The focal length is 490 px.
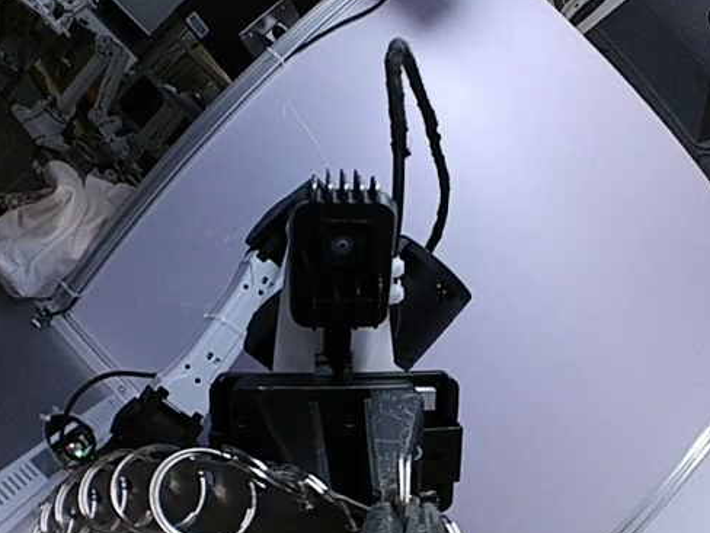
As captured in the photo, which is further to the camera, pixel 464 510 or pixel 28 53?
pixel 28 53

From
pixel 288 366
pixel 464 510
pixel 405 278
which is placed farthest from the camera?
pixel 464 510

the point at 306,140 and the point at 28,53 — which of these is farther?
the point at 28,53

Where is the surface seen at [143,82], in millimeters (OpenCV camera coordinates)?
(-1968, -1665, 4051)

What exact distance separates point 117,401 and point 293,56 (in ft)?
1.876

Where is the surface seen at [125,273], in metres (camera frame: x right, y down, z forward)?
(-0.352, 0.011, 0.705)

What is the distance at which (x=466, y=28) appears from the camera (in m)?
0.696

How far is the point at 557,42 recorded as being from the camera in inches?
27.53

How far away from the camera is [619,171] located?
71.5 cm

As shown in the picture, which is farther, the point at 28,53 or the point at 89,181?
the point at 28,53

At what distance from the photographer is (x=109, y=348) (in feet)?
2.332

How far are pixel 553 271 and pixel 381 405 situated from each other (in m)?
0.635

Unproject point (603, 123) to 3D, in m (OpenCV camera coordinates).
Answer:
(0.401, -0.234, 0.709)

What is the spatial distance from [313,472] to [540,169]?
0.680 meters

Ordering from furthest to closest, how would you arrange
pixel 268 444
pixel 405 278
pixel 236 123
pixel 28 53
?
pixel 28 53 > pixel 236 123 > pixel 405 278 > pixel 268 444

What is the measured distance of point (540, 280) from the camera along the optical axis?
72.5cm

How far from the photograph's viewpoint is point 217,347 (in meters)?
0.506

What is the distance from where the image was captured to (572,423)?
0.743m

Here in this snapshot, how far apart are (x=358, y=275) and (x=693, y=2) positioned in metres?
3.185

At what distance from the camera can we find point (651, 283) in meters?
0.730

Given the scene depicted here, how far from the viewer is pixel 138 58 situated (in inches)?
163.97

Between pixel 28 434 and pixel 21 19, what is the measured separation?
4172mm
